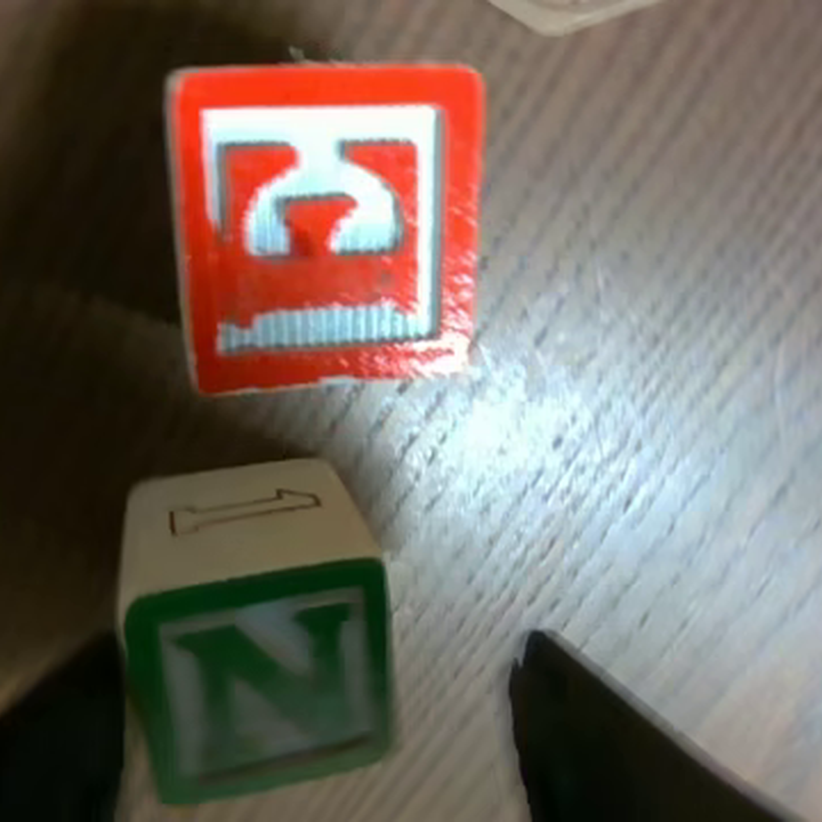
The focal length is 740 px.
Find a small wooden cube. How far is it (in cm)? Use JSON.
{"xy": [254, 601], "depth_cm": 7.9}
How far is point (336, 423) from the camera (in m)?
0.109
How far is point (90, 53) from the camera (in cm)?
8.9
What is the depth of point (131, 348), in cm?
10.0
